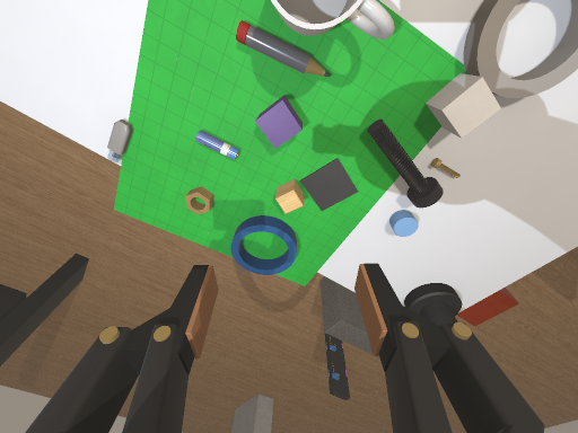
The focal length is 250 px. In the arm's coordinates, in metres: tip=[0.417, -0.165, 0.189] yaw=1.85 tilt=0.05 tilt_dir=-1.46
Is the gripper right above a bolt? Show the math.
Bolt: pixel (405, 167)
Where the gripper would land: (296, 127)
Offset right in the picture: about 0.129 m
Offset up in the picture: about -0.038 m
Picture right, in the arm's axes = (cos(yaw), sin(yaw)) = (cos(1.85), sin(1.85)) = (-0.276, 0.961)
Picture up, in the arm's axes = (-sin(yaw), cos(yaw)) = (-0.961, -0.276)
Move = offset right * picture right + offset up * picture up = 0.129 * (-0.276, 0.961) + (-0.038) * (-0.961, -0.276) = (0.001, 0.134) m
Goal = tip + move = (0.417, -0.165) + (0.001, 0.134) = (0.418, -0.031) m
Distance to move = sqrt(0.001^2 + 0.134^2) = 0.134 m
Lined up (within 0.02 m)? 0.134 >= 0.02, so no
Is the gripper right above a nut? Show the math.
Nut: pixel (198, 205)
Where the gripper would land: (296, 127)
Offset right in the picture: about -0.138 m
Offset up in the picture: about -0.108 m
Picture right, in the arm's axes = (cos(yaw), sin(yaw)) = (cos(1.85), sin(1.85)) = (-0.276, 0.961)
Picture up, in the arm's axes = (-sin(yaw), cos(yaw)) = (-0.961, -0.276)
Move = offset right * picture right + offset up * picture up = -0.138 * (-0.276, 0.961) + (-0.108) * (-0.961, -0.276) = (0.142, -0.103) m
Goal = tip + move = (0.417, -0.165) + (0.142, -0.103) = (0.559, -0.268) m
Distance to move = sqrt(0.142^2 + (-0.103)^2) = 0.175 m
Lined up (within 0.02 m)? 0.175 >= 0.02, so no
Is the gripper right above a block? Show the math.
Block: pixel (279, 122)
Where the gripper would land: (296, 127)
Offset right in the picture: about -0.018 m
Offset up in the picture: about 0.013 m
Picture right, in the arm's axes = (cos(yaw), sin(yaw)) = (cos(1.85), sin(1.85)) = (-0.276, 0.961)
Picture up, in the arm's axes = (-sin(yaw), cos(yaw)) = (-0.961, -0.276)
Move = offset right * picture right + offset up * picture up = -0.018 * (-0.276, 0.961) + 0.013 * (-0.961, -0.276) = (-0.008, -0.021) m
Goal = tip + move = (0.417, -0.165) + (-0.008, -0.021) = (0.409, -0.186) m
Distance to move = sqrt((-0.008)^2 + (-0.021)^2) = 0.022 m
Lined up (within 0.02 m)? 0.022 >= 0.02, so no
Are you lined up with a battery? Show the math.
Battery: pixel (217, 144)
Where the gripper would land: (296, 127)
Offset right in the picture: about -0.095 m
Offset up in the picture: about -0.019 m
Picture right, in the arm's axes = (cos(yaw), sin(yaw)) = (cos(1.85), sin(1.85)) = (-0.276, 0.961)
Picture up, in the arm's axes = (-sin(yaw), cos(yaw)) = (-0.961, -0.276)
Move = offset right * picture right + offset up * picture up = -0.095 * (-0.276, 0.961) + (-0.019) * (-0.961, -0.276) = (0.044, -0.086) m
Goal = tip + move = (0.417, -0.165) + (0.044, -0.086) = (0.461, -0.251) m
Distance to move = sqrt(0.044^2 + (-0.086)^2) = 0.097 m
Lined up (within 0.02 m)? 0.097 >= 0.02, so no
